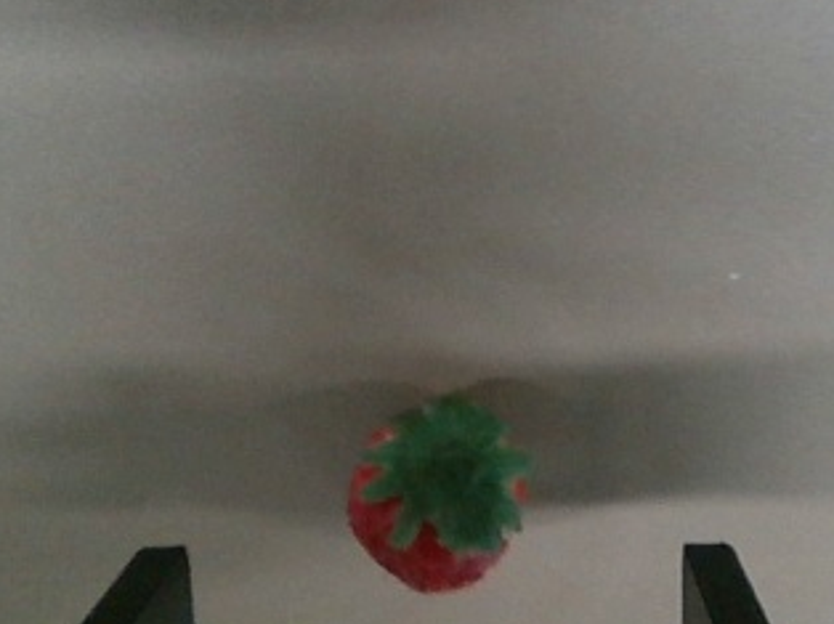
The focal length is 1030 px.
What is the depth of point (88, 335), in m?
0.188
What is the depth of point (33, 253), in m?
0.182
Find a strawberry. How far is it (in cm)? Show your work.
Position in the image: (436, 492)
Opposite edges: (375, 558), (503, 431)
Span in pixels = √((503 - 375)² + (558 - 431)²) = 180 px
True span ≈ 3.2 cm
Distance = focal length × true span / span in pixels = 1030 × 3.2 / 180 = 18.3 cm
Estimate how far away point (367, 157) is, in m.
0.176
